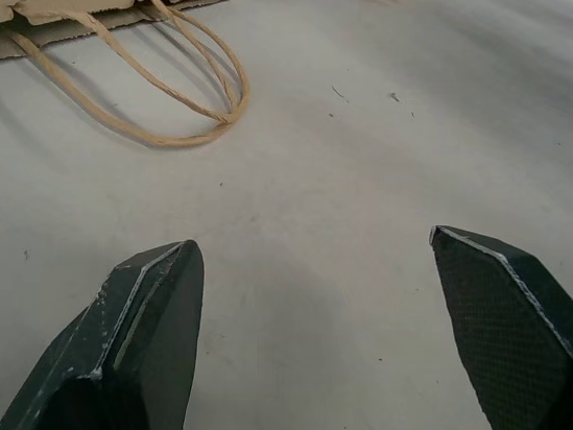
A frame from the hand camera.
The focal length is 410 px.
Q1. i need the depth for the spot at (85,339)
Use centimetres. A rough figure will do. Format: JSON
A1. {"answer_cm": 6}

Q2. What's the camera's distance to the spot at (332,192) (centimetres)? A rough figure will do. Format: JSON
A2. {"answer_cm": 17}

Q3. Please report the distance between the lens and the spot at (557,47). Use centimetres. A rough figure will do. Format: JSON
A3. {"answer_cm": 35}

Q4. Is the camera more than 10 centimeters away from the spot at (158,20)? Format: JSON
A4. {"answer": true}

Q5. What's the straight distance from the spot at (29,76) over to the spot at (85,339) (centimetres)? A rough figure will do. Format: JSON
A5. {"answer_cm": 15}

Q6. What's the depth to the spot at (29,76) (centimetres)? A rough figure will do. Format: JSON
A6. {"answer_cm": 16}

